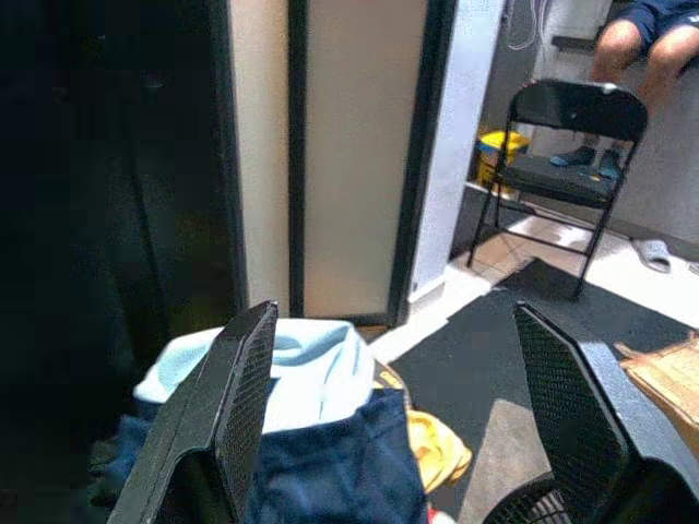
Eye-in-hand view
Operator: Guess how far the spot at (308, 98) is from the lens. In inches, please. Reply in plain English.
Robot: The spot at (308, 98) sits 37.7 inches from the camera.
Operator: Guess how far the spot at (329, 413) is from the lens. In inches, please. Reply in plain English.
Robot: The spot at (329, 413) sits 12.0 inches from the camera.
Operator: Guess how far the spot at (341, 364) is from the lens. In inches, please. Reply in plain English.
Robot: The spot at (341, 364) sits 13.0 inches from the camera.
